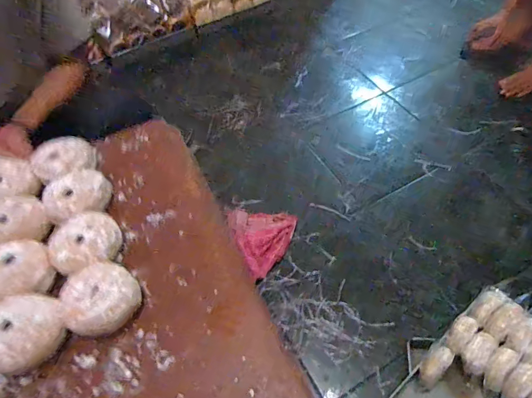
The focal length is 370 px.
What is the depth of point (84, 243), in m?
0.466
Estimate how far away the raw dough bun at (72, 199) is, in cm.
52.8
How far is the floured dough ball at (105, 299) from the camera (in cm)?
44.1
